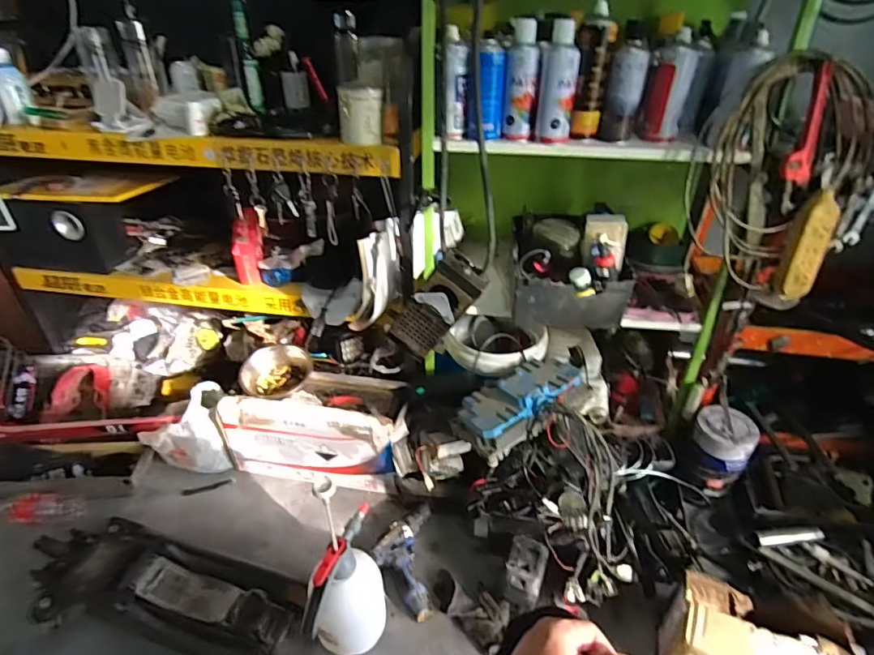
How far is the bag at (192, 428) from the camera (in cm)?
123.5
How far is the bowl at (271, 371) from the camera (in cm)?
120.9
